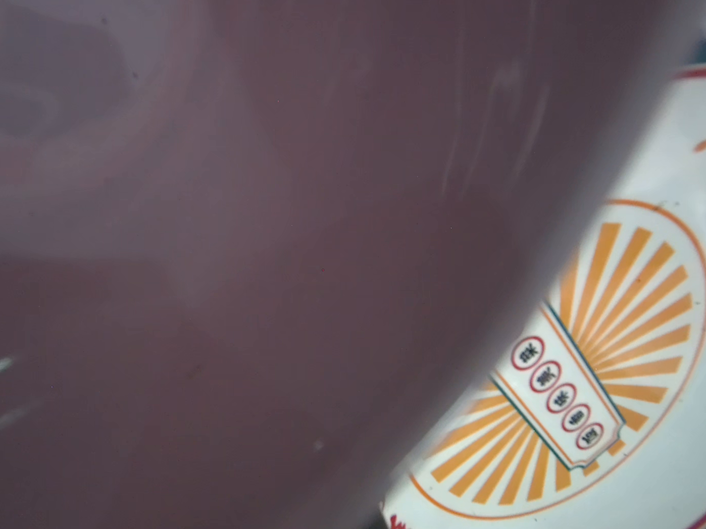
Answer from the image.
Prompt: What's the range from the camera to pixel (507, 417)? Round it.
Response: 0.14 metres

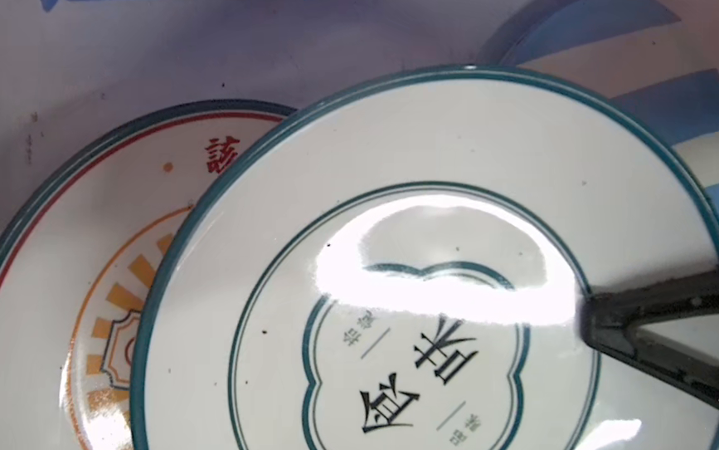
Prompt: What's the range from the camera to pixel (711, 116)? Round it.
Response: 0.37 metres

